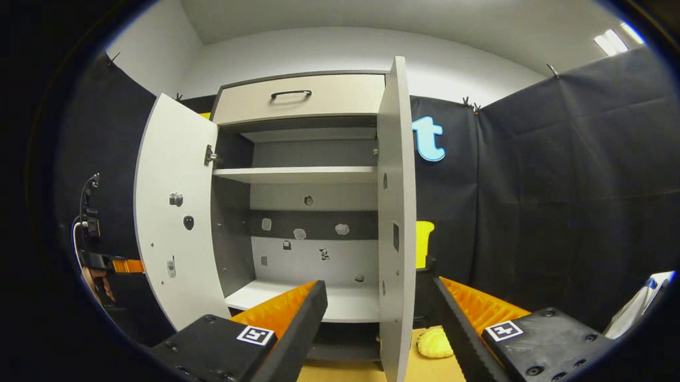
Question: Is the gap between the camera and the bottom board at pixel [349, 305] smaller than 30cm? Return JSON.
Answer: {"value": false}

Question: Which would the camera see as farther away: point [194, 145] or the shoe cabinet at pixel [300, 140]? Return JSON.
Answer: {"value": "shoe cabinet at pixel [300, 140]"}

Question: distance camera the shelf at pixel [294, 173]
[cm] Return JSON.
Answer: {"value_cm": 50.1}

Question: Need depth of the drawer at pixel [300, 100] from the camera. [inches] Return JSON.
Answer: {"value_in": 19.2}

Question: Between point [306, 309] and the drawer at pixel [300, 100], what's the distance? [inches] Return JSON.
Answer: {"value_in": 20.1}

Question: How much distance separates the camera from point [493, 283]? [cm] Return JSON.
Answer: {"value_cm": 69.2}

